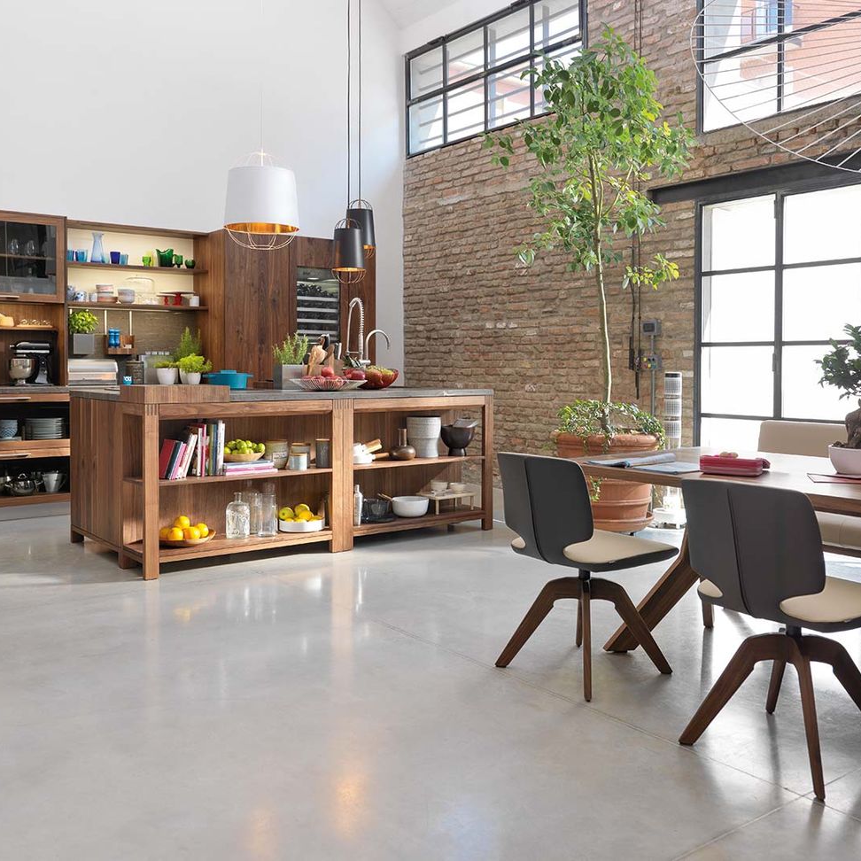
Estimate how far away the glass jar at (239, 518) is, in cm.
532.0
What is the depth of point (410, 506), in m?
5.977
